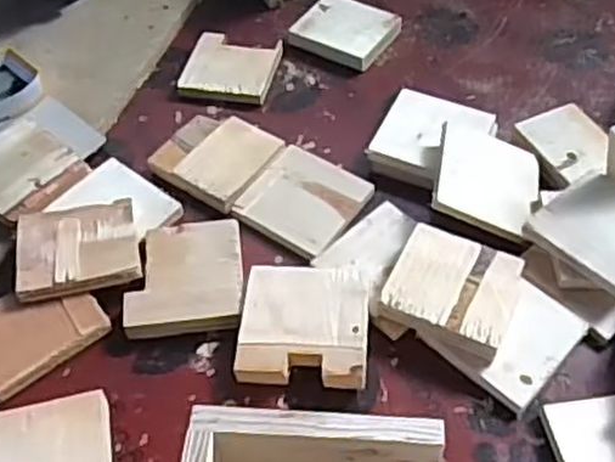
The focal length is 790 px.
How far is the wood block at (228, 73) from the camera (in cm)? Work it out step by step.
Edge pixels: (184, 64), (275, 74)
Actual size: about 9.3 cm
Size in pixels = sqrt((275 - 184)^2 + (74 - 64)^2) = 92 px
Depth = focal length * actual size / size in pixels = 790 * 9.3 / 92 = 79.9 cm
